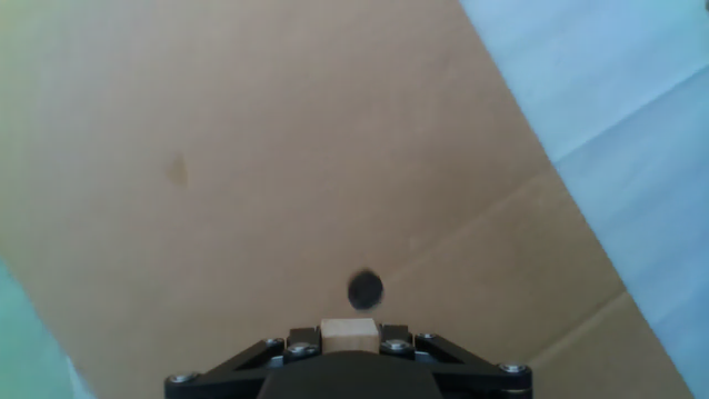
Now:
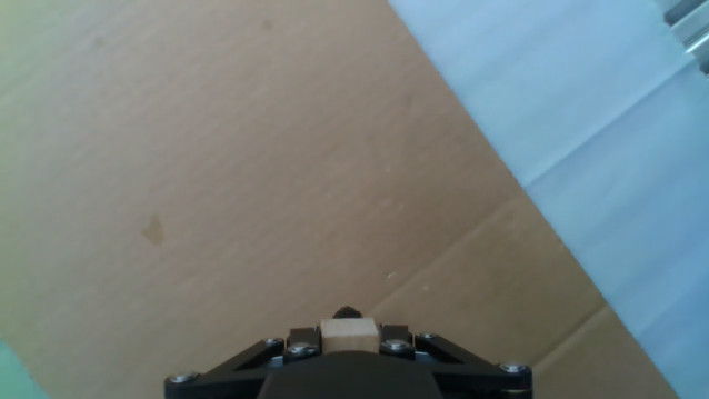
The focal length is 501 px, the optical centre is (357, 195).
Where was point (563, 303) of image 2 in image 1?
[582, 285]
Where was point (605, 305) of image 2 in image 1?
[623, 290]
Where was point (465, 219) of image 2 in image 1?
[490, 191]
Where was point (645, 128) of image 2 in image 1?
[679, 114]
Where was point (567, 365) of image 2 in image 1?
[580, 348]
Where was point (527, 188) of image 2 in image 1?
[556, 164]
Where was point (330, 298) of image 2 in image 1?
[346, 260]
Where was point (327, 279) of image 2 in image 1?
[344, 240]
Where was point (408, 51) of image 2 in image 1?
[448, 11]
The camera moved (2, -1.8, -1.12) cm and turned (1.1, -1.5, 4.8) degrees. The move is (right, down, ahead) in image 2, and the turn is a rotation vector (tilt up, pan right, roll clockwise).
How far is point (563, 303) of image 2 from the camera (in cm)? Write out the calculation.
Match in image 1: (582, 285)
Lens distortion: small
Corrected for the turn = (582, 285) rotated by (-1.1, 1.5, -4.8) degrees = (606, 276)
Shift in x = 606 - 563 = 43 px
Pixels from centre = 606 - 357 = 249 px
Depth = (focal length · move right - pixels from centre · move ahead) / shift = (501 · 2 - 249 · (-1.12)) / 43 = (1002 - (-278.88)) / 43 = 1280.88 / 43 = 29.8 cm
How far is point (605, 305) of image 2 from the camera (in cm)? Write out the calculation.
Match in image 1: (623, 290)
Lens distortion: small
Corrected for the turn = (623, 290) rotated by (-1.1, 1.5, -4.8) degrees = (649, 278)
Shift in x = 649 - 605 = 44 px
Pixels from centre = 649 - 357 = 292 px
Depth = (focal length · move right - pixels from centre · move ahead) / shift = (501 · 2 - 292 · (-1.12)) / 44 = (1002 - (-327.04)) / 44 = 1329.04 / 44 = 30.2 cm
